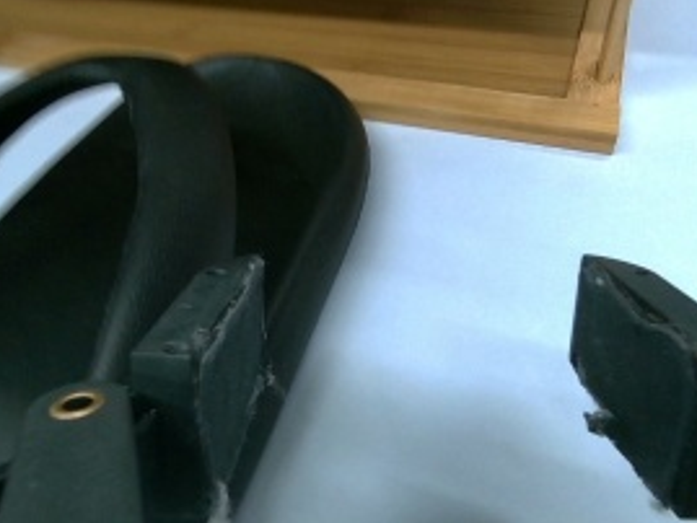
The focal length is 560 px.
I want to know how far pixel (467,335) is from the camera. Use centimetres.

Approximately 15.8 cm

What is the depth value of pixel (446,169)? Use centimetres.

Approximately 21.0 cm

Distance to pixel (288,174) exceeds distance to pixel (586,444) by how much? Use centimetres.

Approximately 5.3 cm

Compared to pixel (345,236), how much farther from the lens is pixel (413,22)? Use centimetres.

Approximately 11.2 cm

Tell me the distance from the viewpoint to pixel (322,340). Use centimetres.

Approximately 16.2 cm

